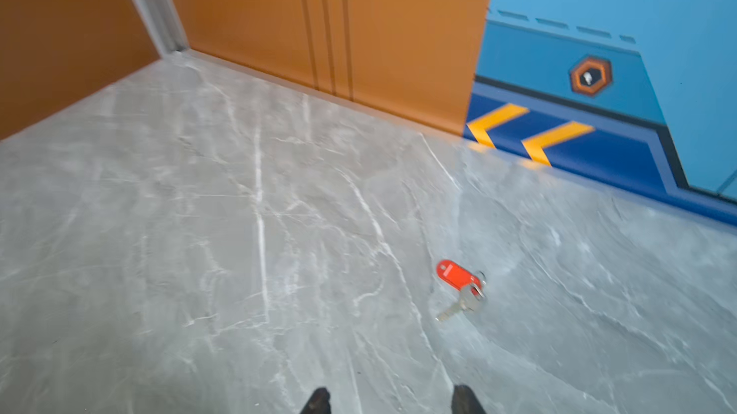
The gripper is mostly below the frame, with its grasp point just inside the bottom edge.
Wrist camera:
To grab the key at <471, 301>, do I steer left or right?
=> right
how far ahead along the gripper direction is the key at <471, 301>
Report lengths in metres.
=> 0.194
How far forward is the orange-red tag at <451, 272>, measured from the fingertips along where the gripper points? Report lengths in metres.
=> 0.222
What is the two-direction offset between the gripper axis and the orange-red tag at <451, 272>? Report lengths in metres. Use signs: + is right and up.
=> +0.065, -0.123
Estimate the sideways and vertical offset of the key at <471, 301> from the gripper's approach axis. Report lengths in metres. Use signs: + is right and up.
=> +0.081, -0.135
